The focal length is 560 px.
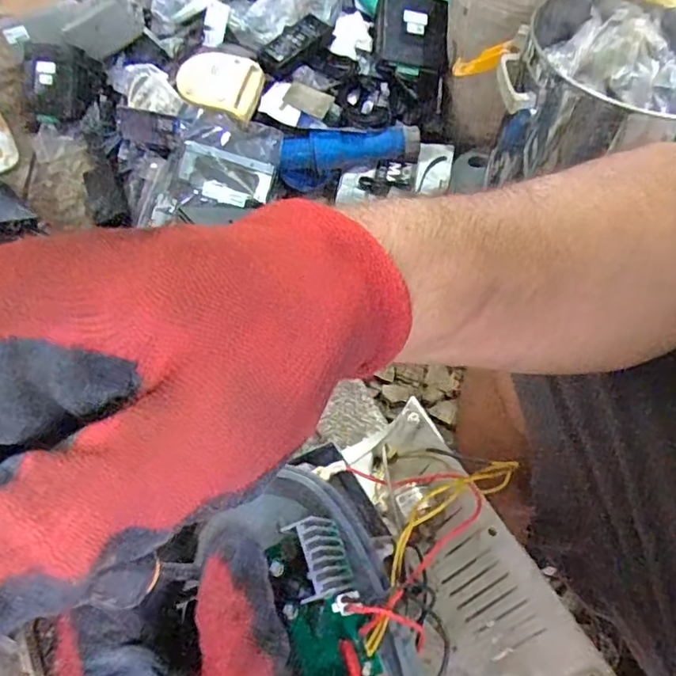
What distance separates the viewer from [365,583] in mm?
273

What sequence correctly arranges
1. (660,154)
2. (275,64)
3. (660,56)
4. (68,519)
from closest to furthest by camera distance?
(68,519)
(660,154)
(660,56)
(275,64)

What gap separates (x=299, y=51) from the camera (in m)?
1.01

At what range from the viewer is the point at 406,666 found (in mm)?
253

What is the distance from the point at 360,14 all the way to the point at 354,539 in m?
1.10

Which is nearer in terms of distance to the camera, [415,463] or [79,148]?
[415,463]

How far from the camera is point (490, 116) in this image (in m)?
1.09

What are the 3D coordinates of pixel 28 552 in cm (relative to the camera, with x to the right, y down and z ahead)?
(-5.5, 3.8, 10.0)

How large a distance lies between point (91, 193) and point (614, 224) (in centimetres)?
101.8

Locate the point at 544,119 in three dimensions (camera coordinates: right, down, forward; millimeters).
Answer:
(387, -410, 1050)

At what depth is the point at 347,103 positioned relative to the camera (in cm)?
106.1

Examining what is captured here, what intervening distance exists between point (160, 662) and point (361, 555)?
116 millimetres

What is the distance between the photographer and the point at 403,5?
1.02 metres

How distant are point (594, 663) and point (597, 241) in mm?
238

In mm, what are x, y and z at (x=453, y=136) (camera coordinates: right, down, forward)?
(234, -407, 1134)

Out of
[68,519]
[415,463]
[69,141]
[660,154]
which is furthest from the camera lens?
[69,141]

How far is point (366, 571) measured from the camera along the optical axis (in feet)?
0.91

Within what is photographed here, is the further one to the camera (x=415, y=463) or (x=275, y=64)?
(x=275, y=64)

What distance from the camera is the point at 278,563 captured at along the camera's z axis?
10.76 inches

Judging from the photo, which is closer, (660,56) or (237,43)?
(660,56)

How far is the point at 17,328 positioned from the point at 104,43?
48.80 inches

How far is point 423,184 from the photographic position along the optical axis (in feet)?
3.32

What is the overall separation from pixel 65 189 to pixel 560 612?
1108 millimetres
